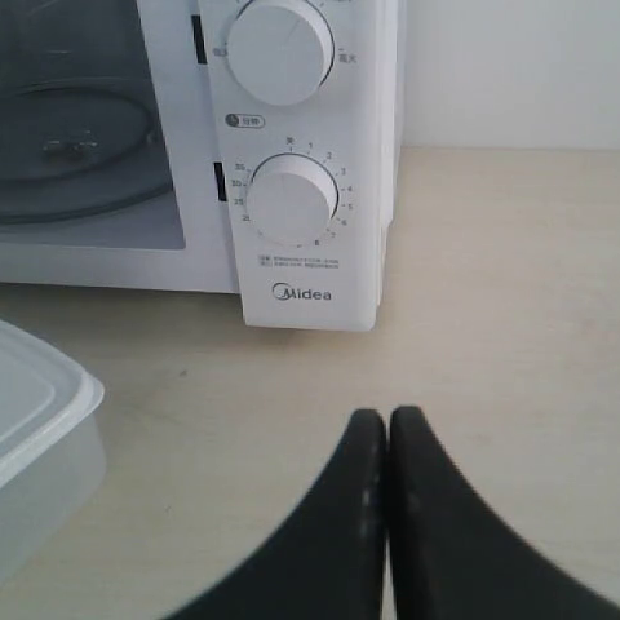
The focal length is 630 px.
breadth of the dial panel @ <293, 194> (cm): 4.4
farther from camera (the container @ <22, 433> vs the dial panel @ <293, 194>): dial panel
